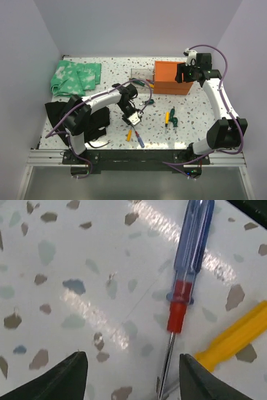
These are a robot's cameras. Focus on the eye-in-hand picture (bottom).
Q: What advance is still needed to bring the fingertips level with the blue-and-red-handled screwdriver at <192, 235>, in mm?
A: 97
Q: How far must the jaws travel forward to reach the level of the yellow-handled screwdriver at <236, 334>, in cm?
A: 3.9
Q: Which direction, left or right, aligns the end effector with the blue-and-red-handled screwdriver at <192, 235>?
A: right
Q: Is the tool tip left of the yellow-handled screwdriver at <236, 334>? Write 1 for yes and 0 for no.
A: 1
